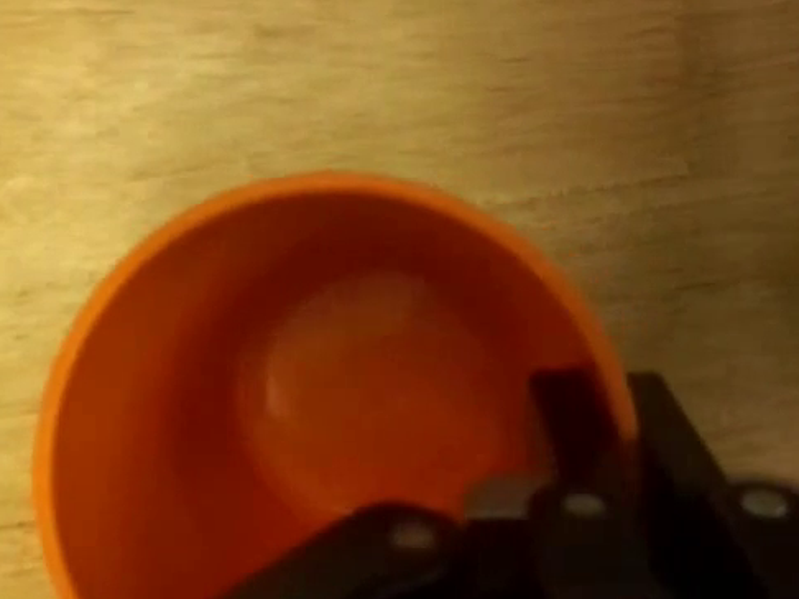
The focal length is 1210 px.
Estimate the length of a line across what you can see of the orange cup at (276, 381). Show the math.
True size: about 7.6 cm
Endpoints: (33, 485), (549, 265)
Size in the image = sqrt((549 - 33)^2 + (485 - 265)^2) = 561 px
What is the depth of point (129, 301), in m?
0.170
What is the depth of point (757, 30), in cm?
22.9
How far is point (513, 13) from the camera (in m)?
0.229
